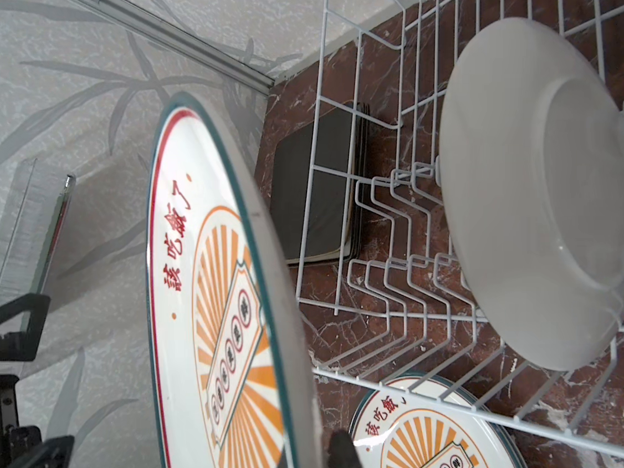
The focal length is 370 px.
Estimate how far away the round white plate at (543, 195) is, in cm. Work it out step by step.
True span ≈ 18.9 cm
Edge pixels: (501, 20), (584, 364)
Apparent span = √((584 - 501)² + (364 - 20)²) = 354 px
Distance = focal length × true span / apparent span = 370 × 18.9 / 354 = 19.8 cm
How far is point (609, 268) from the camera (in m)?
0.207
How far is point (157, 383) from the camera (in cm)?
22.9
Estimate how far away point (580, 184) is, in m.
0.200
